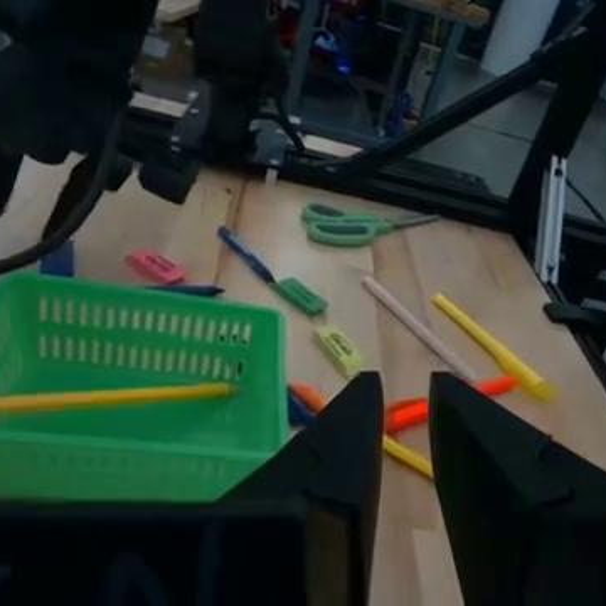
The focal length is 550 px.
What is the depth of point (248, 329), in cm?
31.8
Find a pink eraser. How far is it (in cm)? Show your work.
Pixel: (148, 263)
Edges: (129, 254), (182, 281)
Size in pixels = sqrt((182 - 129)^2 + (281 - 254)^2) = 59 px
Physical size ≈ 4.8 cm
Distance = focal length * physical size / size in pixels = 550 * 4.8 / 59 = 44.7 cm
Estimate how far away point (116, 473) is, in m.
0.236
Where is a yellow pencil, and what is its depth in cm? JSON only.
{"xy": [531, 381], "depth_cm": 42.0}
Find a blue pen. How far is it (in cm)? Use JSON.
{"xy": [228, 234], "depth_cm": 48.2}
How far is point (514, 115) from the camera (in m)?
4.458
